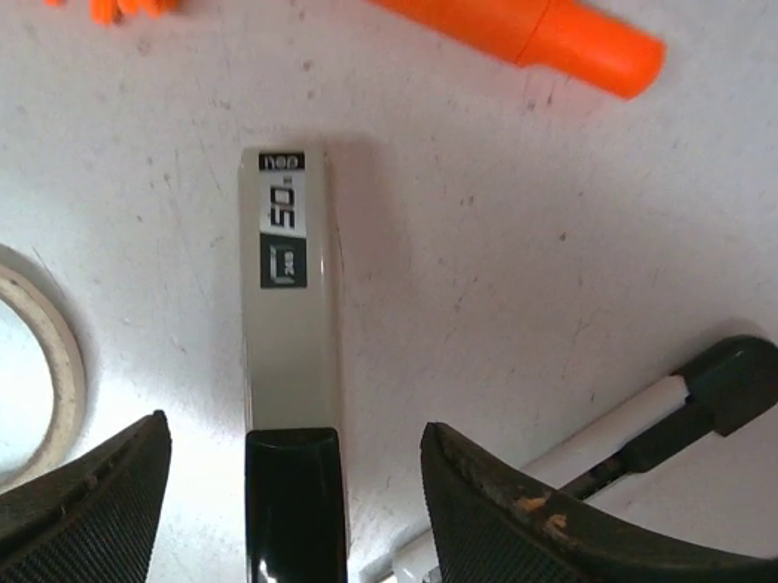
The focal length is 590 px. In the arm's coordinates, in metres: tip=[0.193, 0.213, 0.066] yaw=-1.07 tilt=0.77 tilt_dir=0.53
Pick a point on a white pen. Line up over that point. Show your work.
White pen: pixel (601, 446)
Where the gripper would land: (297, 422)
Offset right in the picture ≈ 0.102 m
Offset up in the picture ≈ -0.015 m
Picture right, in the arm's axes = (cos(yaw), sin(yaw)) = (cos(-1.07), sin(-1.07)) = (0.480, -0.877)
Picture up, in the arm's axes = (-sin(yaw), cos(yaw)) = (0.877, 0.480)
Move = offset right × picture right + offset up × picture up = 0.102 × (0.480, -0.877) + (-0.015) × (0.877, 0.480) = (0.036, -0.097) m
Goal = tip + move = (0.193, 0.213) + (0.036, -0.097) = (0.229, 0.116) m
Length of the move = √(0.036² + (-0.097)²) = 0.103 m
Lined up already (within 0.02 m)? 0.103 ≥ 0.02, so no
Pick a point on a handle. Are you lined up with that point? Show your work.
Handle: pixel (527, 30)
Where the gripper would land: (297, 422)
Offset right in the picture ≈ 0.063 m
Offset up in the picture ≈ 0.111 m
Picture right, in the arm's axes = (cos(yaw), sin(yaw)) = (cos(-1.07), sin(-1.07)) = (0.480, -0.877)
Picture up, in the arm's axes = (-sin(yaw), cos(yaw)) = (0.877, 0.480)
Move = offset right × picture right + offset up × picture up = 0.063 × (0.480, -0.877) + 0.111 × (0.877, 0.480) = (0.128, -0.002) m
Goal = tip + move = (0.193, 0.213) + (0.128, -0.002) = (0.321, 0.211) m
Length of the move = √(0.128² + (-0.002)²) = 0.128 m
Lined up (within 0.02 m)? 0.128 ≥ 0.02, so no
